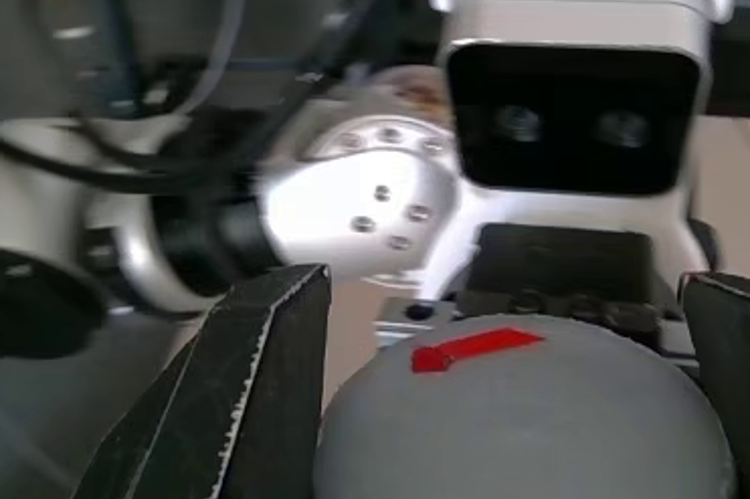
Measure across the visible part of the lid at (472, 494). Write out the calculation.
Physical span ~ 4.3 cm
Edge pixels: (314, 494), (734, 494)
Span in the image = 734 - 314 = 420 px
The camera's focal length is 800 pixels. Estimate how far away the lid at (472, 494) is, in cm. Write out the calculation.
Depth = focal length * physical span / span in the image = 800 * 4.3 / 420 = 8.2 cm
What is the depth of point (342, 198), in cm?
23.1
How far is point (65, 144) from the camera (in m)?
0.262
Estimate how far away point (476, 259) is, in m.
0.162
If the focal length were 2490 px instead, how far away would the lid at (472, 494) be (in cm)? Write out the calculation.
Depth = focal length * physical span / span in the image = 2490 * 4.3 / 420 = 25.5 cm
